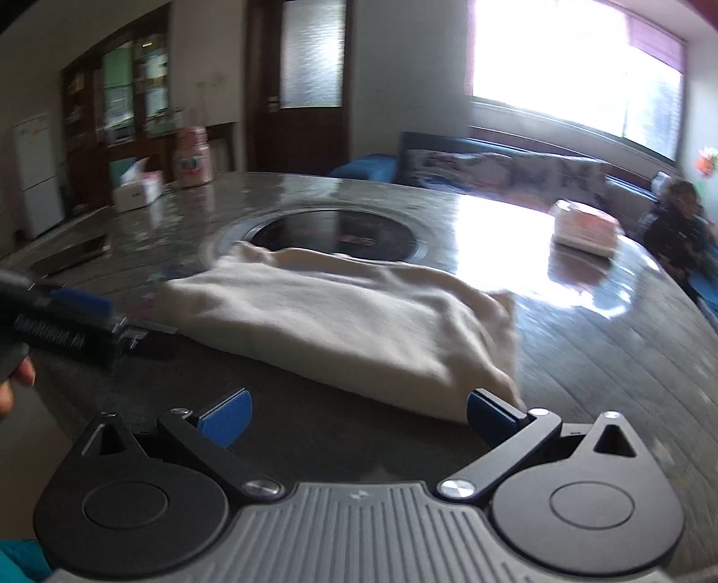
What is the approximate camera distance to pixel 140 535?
0.120 ft

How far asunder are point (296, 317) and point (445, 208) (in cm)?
43.8

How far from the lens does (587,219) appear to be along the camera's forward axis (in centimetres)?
43.6

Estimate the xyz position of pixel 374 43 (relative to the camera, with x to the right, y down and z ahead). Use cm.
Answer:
(10.6, -170.9, 162.4)

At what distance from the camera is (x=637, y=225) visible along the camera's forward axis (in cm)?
143.5

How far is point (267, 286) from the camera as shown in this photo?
0.274m

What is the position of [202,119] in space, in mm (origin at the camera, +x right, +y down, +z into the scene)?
(-1258, -1548, 2163)

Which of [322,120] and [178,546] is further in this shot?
[322,120]

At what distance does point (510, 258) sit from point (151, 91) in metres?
3.491

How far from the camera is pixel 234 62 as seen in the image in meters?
1.867

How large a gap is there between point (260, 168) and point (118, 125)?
2787mm

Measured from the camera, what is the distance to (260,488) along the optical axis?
0.187ft

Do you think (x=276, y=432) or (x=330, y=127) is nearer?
(x=276, y=432)

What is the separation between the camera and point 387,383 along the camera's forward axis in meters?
0.192

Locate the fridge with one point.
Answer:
[38,175]

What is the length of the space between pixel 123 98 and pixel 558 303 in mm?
5058

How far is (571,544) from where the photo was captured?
0.036m

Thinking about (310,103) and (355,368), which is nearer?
(355,368)
